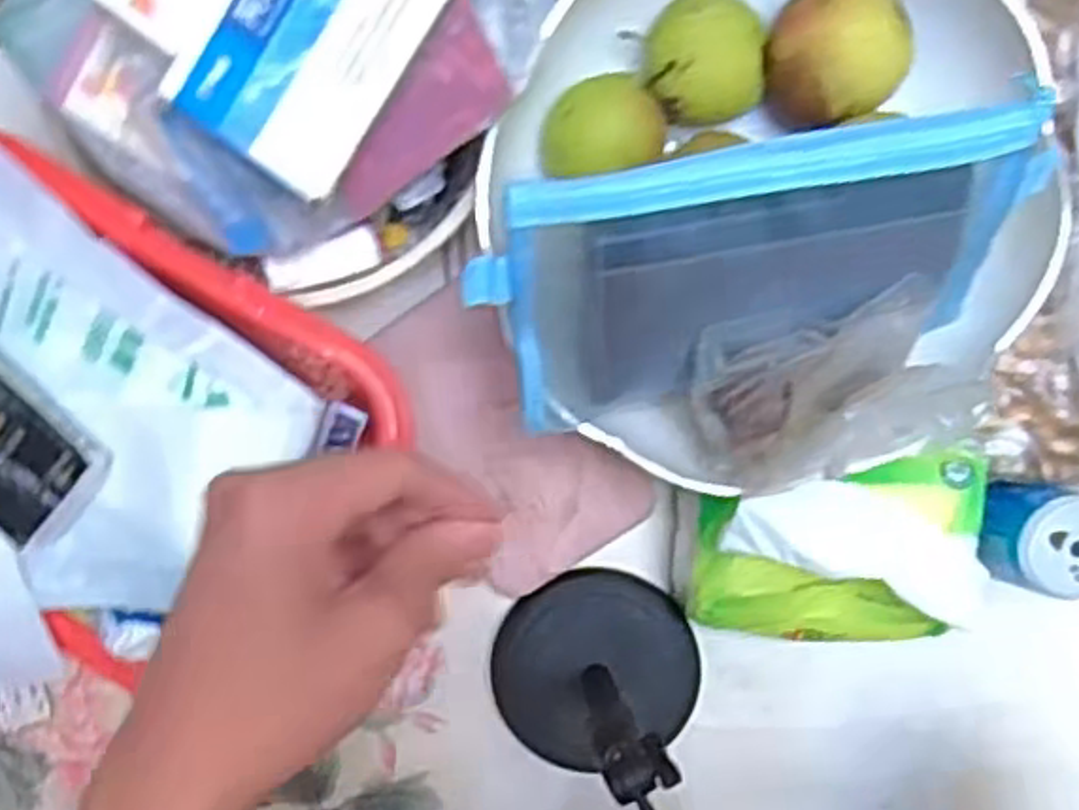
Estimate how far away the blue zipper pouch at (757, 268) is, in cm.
44.0
